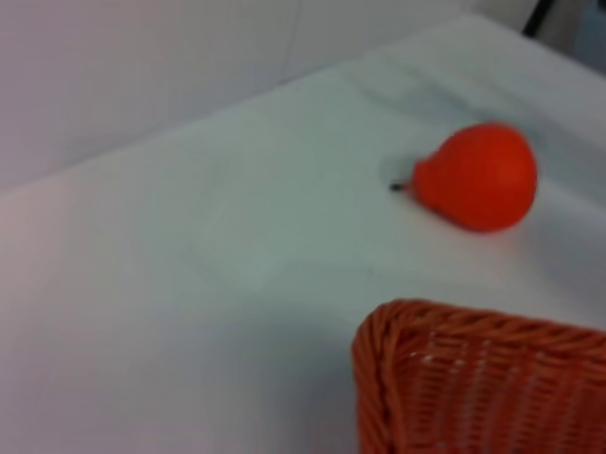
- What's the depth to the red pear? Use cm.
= 43.0
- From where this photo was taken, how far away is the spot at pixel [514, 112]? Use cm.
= 64.9
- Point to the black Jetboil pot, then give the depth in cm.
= Not visible.
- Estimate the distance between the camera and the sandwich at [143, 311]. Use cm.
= Not in this picture.
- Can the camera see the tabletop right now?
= Yes.
